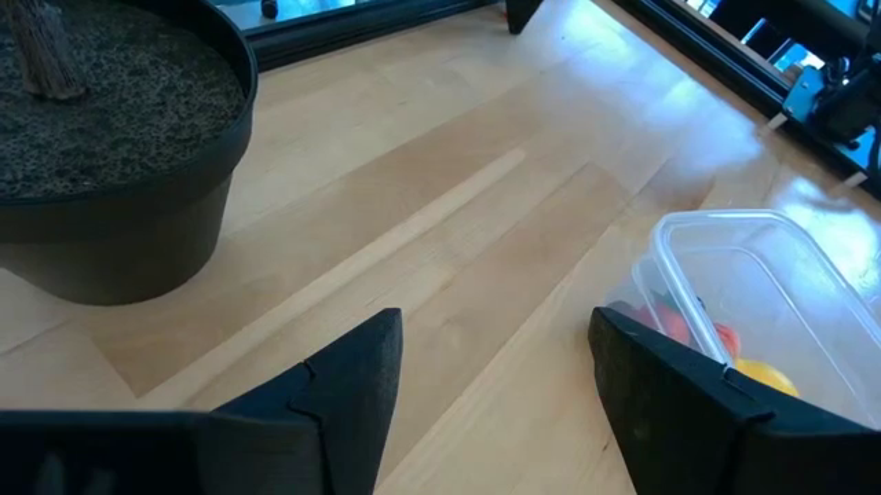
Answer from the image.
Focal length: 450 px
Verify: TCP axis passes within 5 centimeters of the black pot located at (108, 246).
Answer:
No
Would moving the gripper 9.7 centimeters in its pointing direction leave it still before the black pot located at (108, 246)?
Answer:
No
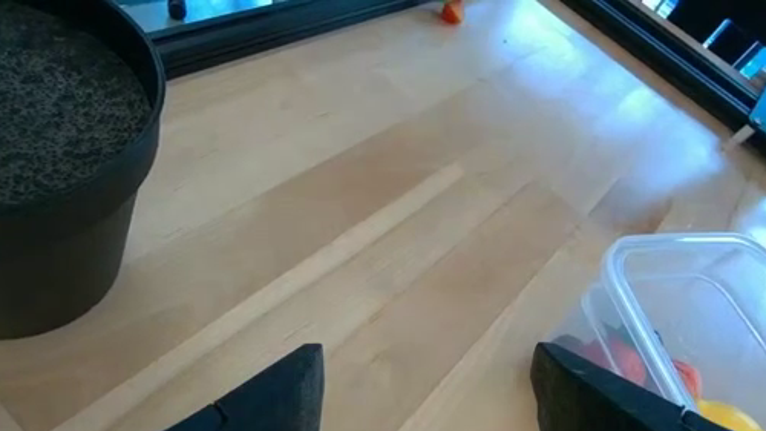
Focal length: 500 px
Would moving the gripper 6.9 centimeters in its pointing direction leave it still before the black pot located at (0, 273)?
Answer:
No
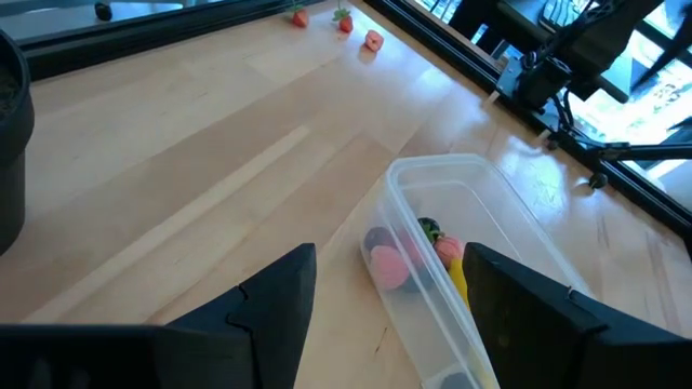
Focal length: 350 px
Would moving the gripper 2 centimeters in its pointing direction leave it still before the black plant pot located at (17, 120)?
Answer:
Yes
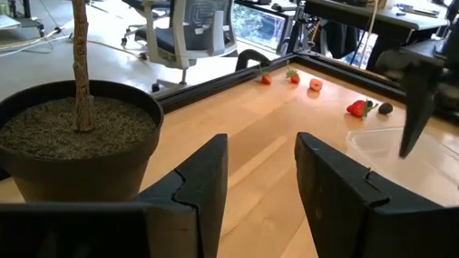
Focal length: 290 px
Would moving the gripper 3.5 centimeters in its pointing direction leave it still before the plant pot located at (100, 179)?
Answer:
Yes
